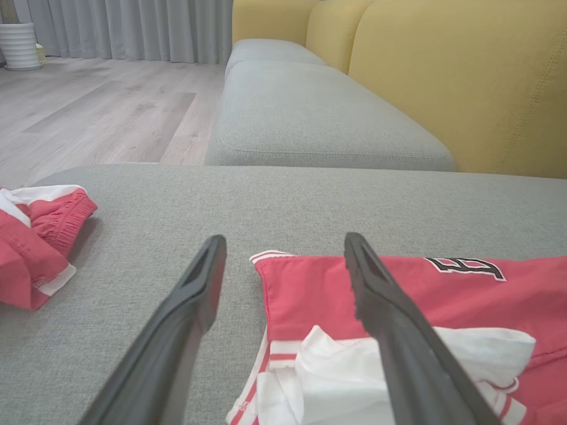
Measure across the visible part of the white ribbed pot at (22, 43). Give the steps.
True size ≈ 28.7 cm
Opposite edges: (1, 48), (36, 41)
Apparent size = √((36 − 1)² + (48 − 41)²) = 36 px
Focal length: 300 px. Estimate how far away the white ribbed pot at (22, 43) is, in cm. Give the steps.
Distance = focal length × true size ÷ apparent size = 300 × 28.7 ÷ 36 = 239.2 cm
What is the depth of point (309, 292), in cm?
20.9
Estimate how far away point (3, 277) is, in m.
0.195
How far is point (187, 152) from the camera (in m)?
1.377
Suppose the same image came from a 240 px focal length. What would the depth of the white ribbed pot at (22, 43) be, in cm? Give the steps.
Distance = focal length × true size ÷ apparent size = 240 × 28.7 ÷ 36 = 191.3 cm
